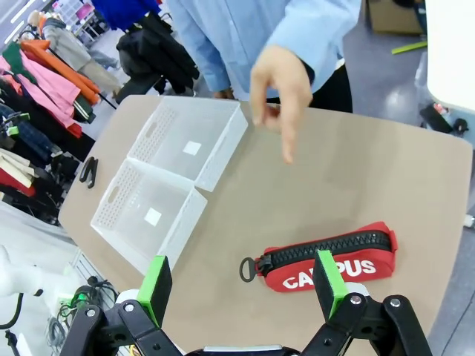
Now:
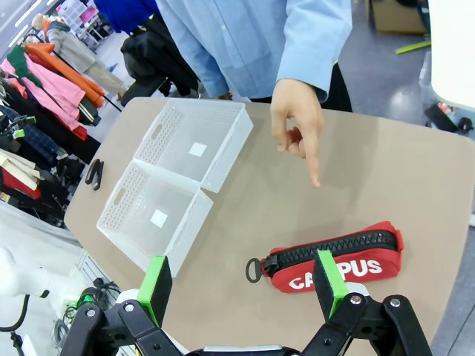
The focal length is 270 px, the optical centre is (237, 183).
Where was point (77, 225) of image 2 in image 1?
[71, 223]
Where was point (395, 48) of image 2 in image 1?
[391, 48]
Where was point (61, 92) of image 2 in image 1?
[56, 89]
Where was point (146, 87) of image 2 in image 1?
[141, 84]
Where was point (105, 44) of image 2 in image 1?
[100, 41]
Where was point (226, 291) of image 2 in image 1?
[220, 290]
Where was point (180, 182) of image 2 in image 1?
[175, 180]
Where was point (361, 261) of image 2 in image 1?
[355, 261]
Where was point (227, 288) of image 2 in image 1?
[221, 287]
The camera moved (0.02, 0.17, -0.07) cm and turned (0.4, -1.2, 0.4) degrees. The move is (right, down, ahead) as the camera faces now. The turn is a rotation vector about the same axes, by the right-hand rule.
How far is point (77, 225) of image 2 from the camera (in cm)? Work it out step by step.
Match in image 1: (71, 223)
Lens distortion: too large to triangulate
Depth ≈ 85.9 cm
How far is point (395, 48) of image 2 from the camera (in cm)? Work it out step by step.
Match in image 1: (391, 48)
Lens distortion: too large to triangulate
Depth ≈ 160.5 cm
